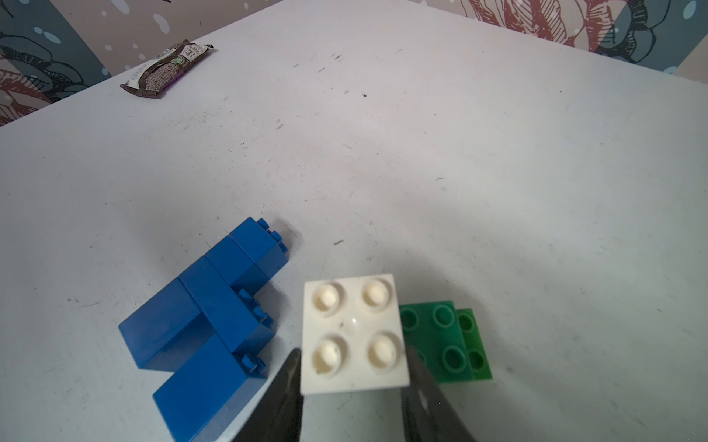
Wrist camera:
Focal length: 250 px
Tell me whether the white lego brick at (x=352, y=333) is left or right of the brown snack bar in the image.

right

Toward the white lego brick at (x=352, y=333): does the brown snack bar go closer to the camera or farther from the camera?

closer

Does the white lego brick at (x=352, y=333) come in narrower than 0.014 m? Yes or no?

no

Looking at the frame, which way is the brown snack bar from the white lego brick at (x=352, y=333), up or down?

up

